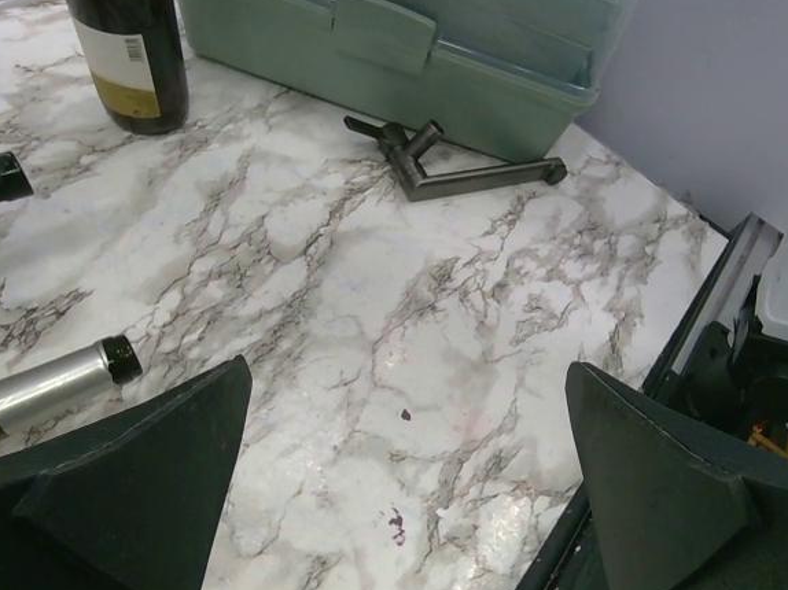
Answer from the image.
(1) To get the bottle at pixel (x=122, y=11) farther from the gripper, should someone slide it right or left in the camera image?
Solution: left
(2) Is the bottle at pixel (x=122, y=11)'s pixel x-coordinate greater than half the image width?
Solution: no
